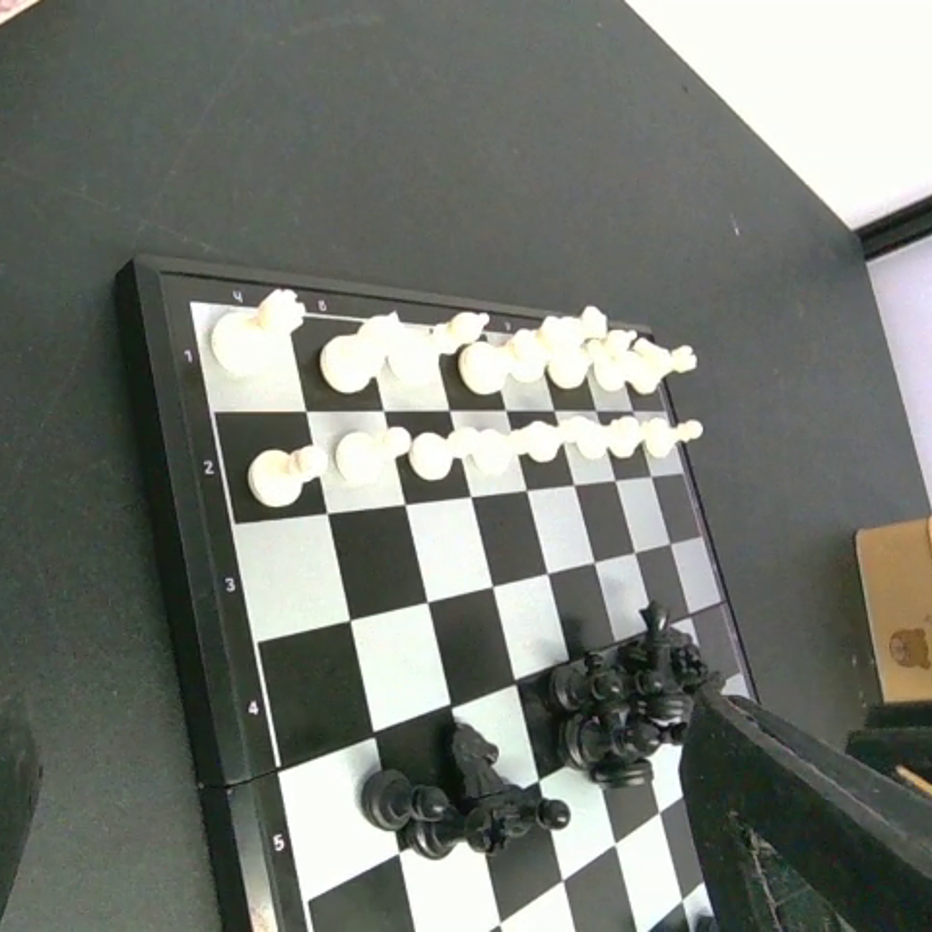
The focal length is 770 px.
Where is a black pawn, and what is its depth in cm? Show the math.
Location: (391, 800)
Edges: (364, 788), (435, 820)
Size in the image = √((435 - 364)² + (820 - 788)²) = 78 px
True size ≈ 2.1 cm
Depth = focal length · true size / size in the image = 770 · 2.1 / 78 = 20.7 cm
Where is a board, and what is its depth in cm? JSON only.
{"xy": [348, 622], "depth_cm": 21.8}
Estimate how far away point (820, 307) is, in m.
0.635
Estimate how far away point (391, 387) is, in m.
0.254
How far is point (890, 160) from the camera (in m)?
0.732
